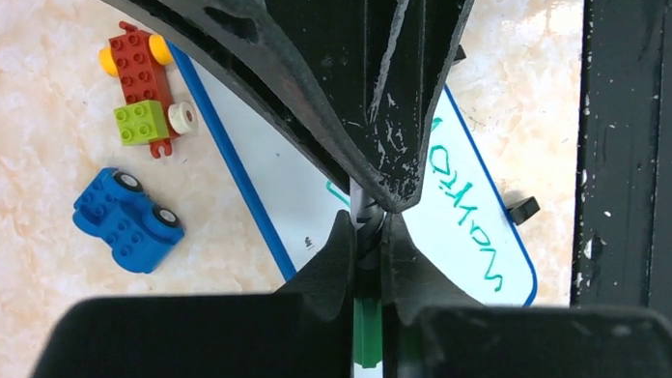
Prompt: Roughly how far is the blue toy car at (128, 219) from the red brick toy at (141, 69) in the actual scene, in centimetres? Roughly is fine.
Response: roughly 13 cm

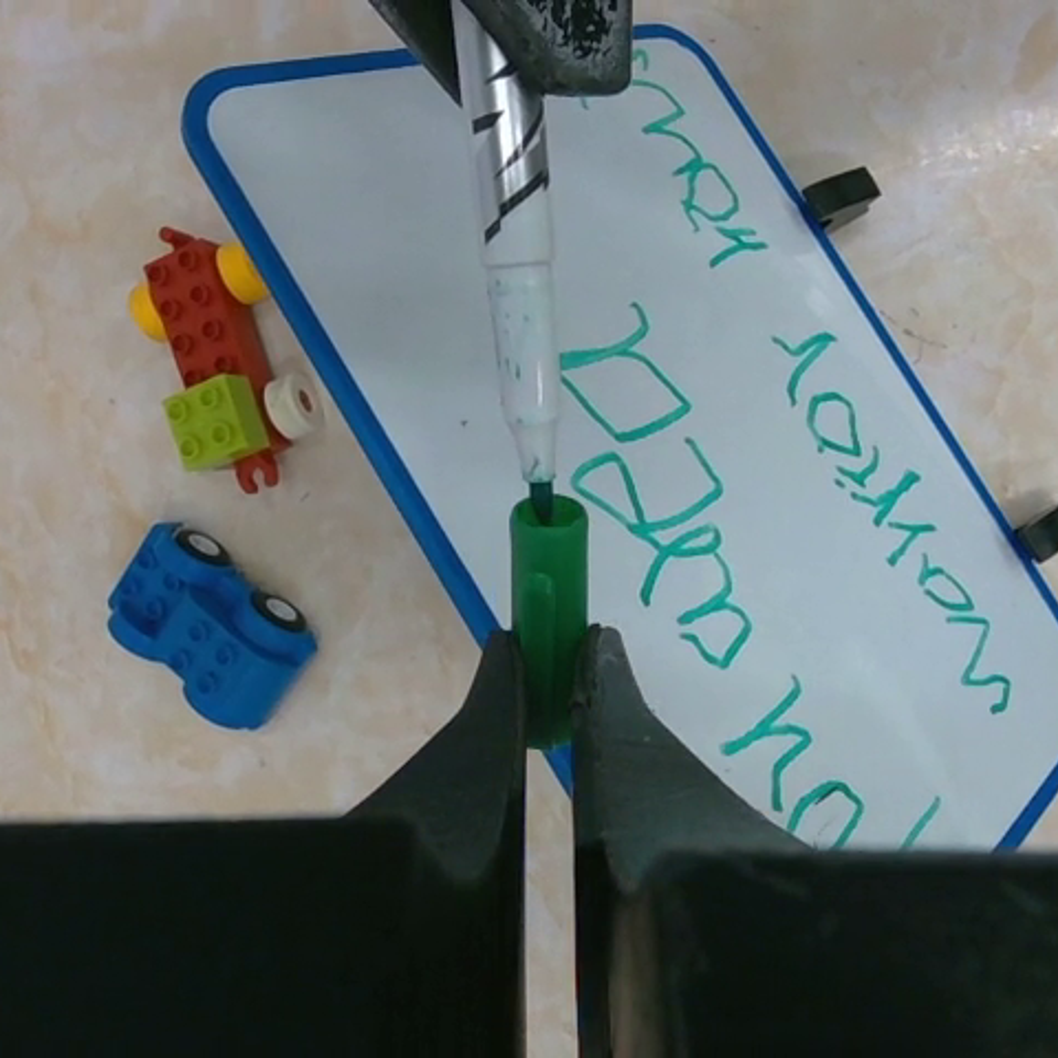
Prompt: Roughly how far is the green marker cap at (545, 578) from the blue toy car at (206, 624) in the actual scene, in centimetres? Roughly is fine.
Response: roughly 32 cm

